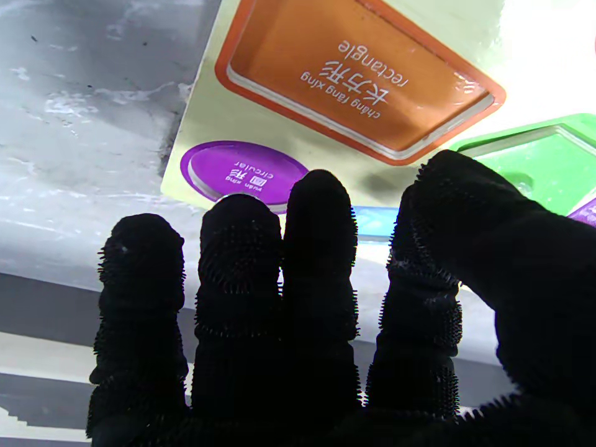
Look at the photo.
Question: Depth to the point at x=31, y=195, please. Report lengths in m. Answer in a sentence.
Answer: The distance between the lens and the point at x=31, y=195 is 0.176 m.

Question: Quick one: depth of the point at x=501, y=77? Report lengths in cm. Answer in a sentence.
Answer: Relative to the camera, the point at x=501, y=77 sits at a depth of 7.3 cm.

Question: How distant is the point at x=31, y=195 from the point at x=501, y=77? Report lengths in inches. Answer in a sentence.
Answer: The estimated distance from the point at x=31, y=195 to the point at x=501, y=77 is 8.2 in.

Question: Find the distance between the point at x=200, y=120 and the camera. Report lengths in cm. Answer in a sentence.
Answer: The estimated depth of the point at x=200, y=120 from the camera is 9.8 cm.

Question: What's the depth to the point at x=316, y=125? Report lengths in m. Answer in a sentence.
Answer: The camera is separated from the point at x=316, y=125 by 0.095 m.

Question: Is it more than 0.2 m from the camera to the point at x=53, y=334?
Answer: Yep.

